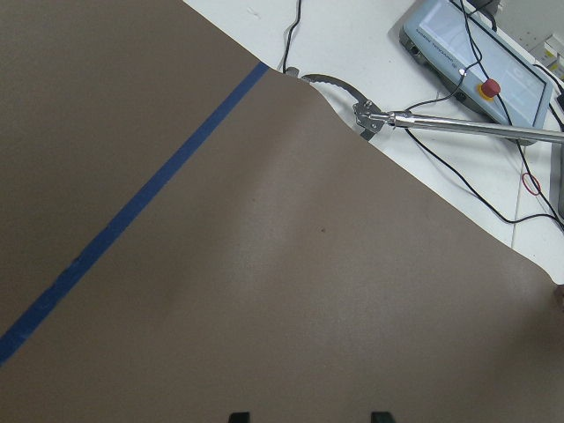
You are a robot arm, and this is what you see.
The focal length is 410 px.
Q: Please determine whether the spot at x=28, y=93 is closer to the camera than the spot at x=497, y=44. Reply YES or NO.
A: YES
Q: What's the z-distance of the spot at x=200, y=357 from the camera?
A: 9.7 inches or so.
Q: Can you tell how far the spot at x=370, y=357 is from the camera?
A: The camera is 11.5 inches from the spot at x=370, y=357.
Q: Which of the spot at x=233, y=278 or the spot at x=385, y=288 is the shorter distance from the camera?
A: The closer one is the spot at x=233, y=278.
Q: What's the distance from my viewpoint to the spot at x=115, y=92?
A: About 11.8 inches.
